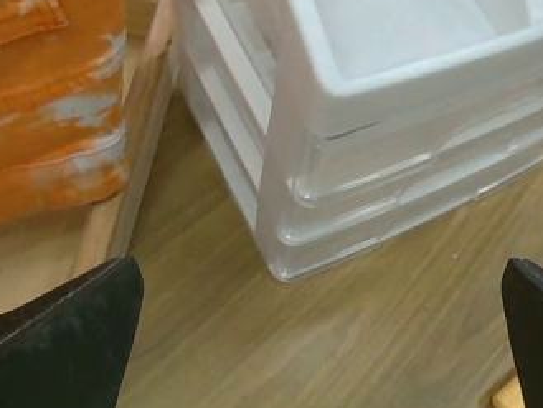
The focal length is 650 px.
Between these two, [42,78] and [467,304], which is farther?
[467,304]

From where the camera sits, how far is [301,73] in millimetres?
241

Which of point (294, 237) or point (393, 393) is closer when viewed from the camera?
point (294, 237)

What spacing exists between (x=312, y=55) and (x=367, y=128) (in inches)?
1.87

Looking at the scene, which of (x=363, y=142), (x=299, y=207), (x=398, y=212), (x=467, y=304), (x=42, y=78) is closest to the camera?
(x=363, y=142)

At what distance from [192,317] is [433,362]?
0.529ft

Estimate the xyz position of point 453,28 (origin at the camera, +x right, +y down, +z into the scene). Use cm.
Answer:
(7.9, -7.7, 27.5)

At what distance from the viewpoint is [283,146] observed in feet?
0.968

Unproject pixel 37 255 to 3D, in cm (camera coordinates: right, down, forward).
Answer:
(-14.8, 3.2, 43.2)

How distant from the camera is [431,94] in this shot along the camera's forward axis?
261mm

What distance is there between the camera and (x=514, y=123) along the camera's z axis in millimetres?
348

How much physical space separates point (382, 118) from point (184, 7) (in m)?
0.169

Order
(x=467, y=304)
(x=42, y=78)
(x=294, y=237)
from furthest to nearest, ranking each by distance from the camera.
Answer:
(x=467, y=304) → (x=294, y=237) → (x=42, y=78)

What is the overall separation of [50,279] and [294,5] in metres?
0.274

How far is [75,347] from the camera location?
12.1 cm

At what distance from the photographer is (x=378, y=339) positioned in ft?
1.401

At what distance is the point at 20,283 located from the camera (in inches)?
16.69

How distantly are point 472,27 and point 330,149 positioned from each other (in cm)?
8.4

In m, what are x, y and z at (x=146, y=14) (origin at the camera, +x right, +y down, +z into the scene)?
(-0.086, -0.132, 0.459)

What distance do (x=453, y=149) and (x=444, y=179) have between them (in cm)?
5.6

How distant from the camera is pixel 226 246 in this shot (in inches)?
17.58

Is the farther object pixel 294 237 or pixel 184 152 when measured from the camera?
pixel 184 152

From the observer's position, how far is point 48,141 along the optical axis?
1.120 ft
